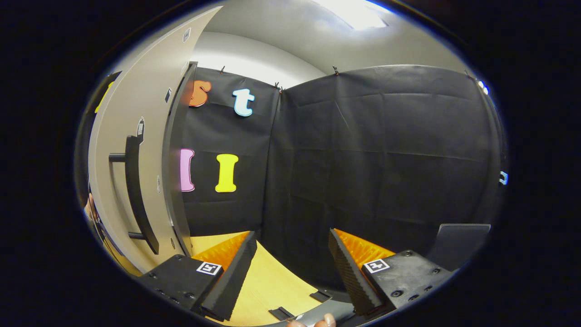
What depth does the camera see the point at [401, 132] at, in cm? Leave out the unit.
54

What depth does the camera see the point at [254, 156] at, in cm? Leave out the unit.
112

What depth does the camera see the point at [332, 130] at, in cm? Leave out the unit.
81

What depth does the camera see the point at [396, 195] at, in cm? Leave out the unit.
55

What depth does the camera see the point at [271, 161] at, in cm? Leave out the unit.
118

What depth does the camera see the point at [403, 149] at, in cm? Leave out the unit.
53

